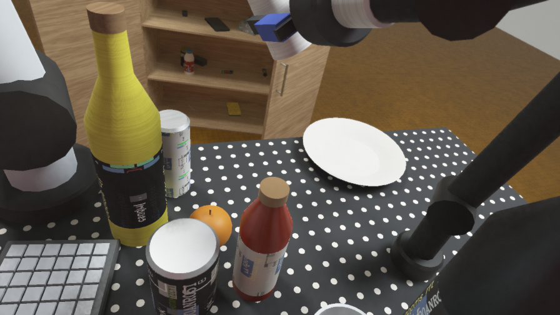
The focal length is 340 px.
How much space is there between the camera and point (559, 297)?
21.9 cm

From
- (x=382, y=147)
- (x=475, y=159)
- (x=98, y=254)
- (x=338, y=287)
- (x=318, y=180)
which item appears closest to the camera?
(x=475, y=159)

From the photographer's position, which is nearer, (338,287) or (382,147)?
(338,287)

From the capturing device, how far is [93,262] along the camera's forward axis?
415 mm

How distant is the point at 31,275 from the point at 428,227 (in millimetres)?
491

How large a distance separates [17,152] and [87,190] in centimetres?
10.7

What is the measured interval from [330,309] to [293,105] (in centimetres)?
132.2

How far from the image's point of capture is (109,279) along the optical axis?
16.05 inches

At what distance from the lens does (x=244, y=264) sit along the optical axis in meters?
0.384

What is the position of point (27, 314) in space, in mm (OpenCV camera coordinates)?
(-269, 166, 360)

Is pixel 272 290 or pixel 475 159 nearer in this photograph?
pixel 475 159

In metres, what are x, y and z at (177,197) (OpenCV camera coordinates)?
(-0.162, 0.063, 0.535)

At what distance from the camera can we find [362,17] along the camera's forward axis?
27.9cm

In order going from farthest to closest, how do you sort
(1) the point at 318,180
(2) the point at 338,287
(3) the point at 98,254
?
(1) the point at 318,180, (2) the point at 338,287, (3) the point at 98,254

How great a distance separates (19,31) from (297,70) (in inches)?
46.02

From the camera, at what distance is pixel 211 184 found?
0.568m

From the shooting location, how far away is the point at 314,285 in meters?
0.459

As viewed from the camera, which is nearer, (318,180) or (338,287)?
(338,287)

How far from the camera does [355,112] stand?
7.535 feet

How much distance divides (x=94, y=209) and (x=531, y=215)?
516 millimetres

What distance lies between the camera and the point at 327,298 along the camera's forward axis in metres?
0.448

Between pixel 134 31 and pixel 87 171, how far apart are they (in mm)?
1206

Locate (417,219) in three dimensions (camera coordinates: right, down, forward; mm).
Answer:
(239, 107, 587)
